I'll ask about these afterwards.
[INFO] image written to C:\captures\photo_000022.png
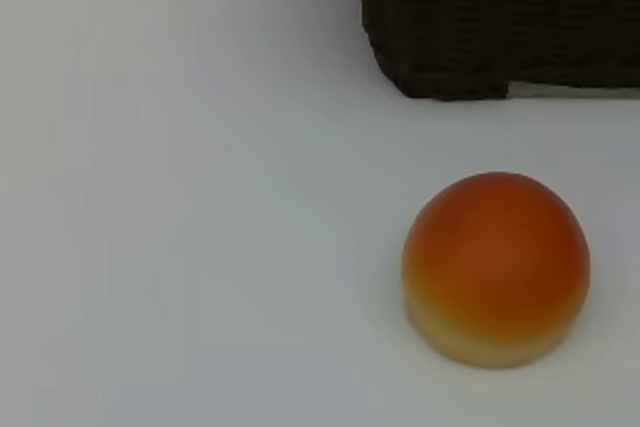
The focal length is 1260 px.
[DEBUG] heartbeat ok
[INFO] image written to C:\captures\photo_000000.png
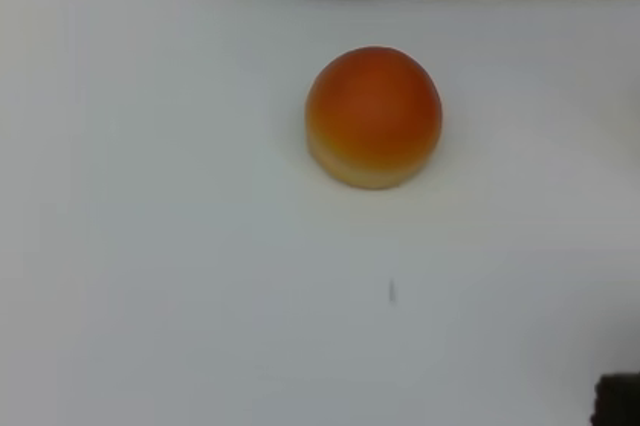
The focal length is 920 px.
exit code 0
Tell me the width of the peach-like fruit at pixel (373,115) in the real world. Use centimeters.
6.4
